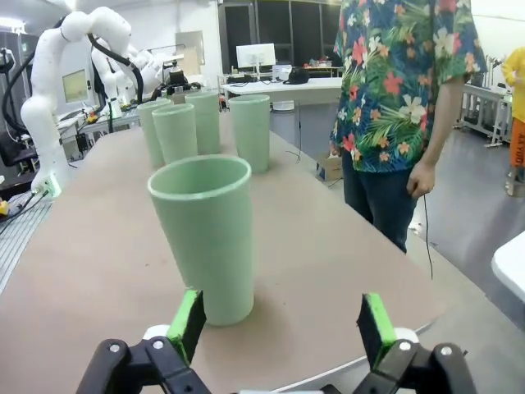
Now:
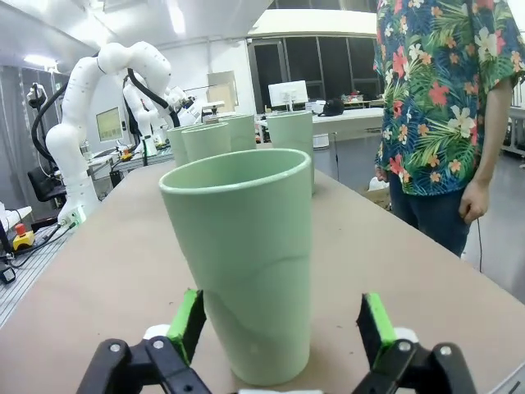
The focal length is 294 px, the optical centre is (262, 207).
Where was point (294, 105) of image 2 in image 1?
[261, 67]
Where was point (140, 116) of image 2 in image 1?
[107, 79]
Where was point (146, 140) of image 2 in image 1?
[112, 103]
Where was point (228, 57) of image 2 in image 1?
[197, 17]
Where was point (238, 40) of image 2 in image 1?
[209, 1]
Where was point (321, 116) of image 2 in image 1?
[286, 83]
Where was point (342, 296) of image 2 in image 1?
[282, 261]
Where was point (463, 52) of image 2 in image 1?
[420, 48]
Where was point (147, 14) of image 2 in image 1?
out of view
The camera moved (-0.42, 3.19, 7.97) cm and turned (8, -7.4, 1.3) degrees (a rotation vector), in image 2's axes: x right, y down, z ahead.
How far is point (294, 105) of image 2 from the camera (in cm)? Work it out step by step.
Same point in image 1: (261, 67)
Lens distortion: too large to triangulate
Depth ≈ 581.1 cm
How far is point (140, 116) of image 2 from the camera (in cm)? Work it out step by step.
Same point in image 1: (107, 79)
Lens distortion: too large to triangulate
Depth ≈ 236.3 cm
